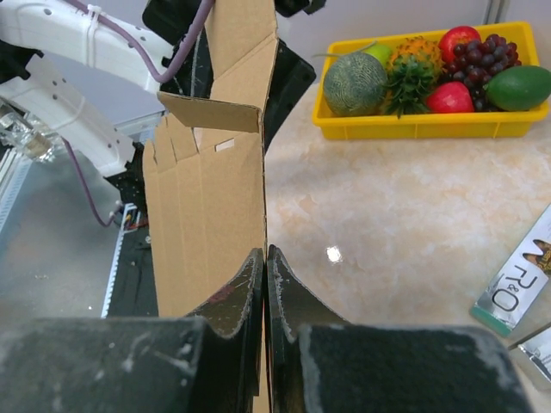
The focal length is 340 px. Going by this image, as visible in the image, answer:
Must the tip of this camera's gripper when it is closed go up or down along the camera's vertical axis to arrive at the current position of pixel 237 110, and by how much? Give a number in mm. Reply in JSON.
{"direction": "up", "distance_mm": 68}

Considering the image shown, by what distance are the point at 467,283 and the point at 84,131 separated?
59.5 centimetres

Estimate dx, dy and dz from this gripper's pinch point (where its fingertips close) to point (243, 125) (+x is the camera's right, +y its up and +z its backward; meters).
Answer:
(-0.013, 0.065, -0.029)

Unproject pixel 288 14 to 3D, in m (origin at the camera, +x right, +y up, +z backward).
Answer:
(0.012, 0.178, -0.306)

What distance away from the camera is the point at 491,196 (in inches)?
20.54

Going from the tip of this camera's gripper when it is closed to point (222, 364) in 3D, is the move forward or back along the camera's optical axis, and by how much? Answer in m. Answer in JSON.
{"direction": "back", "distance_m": 0.109}

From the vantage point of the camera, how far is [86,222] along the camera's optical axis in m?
0.734

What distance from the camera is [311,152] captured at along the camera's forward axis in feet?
2.201

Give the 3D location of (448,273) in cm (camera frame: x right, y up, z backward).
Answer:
(24.7, -9.1, -48.0)

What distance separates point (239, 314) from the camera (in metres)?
0.079

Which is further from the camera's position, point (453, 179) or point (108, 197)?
point (108, 197)

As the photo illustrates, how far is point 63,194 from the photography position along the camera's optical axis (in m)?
0.809

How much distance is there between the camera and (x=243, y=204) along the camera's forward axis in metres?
0.189

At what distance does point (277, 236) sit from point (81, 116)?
355 millimetres

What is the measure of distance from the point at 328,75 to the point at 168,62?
1.087ft

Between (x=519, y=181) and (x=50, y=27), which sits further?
(x=519, y=181)

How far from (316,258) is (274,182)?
0.184 m

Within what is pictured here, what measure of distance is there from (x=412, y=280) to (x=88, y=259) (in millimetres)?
606

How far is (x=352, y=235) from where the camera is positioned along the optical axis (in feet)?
1.809

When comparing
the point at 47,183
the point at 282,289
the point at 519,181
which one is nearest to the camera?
the point at 282,289

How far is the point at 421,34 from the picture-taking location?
26.62 inches

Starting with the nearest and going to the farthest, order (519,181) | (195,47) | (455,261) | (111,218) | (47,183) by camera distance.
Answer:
(195,47) → (455,261) → (519,181) → (111,218) → (47,183)

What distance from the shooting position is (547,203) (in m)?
0.492

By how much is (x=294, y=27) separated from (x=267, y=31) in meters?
0.616

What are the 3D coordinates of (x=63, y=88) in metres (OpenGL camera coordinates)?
(-0.294, 0.168, -0.463)

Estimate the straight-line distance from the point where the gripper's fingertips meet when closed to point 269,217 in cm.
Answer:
46.8

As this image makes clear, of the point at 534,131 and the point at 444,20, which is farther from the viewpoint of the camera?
the point at 444,20
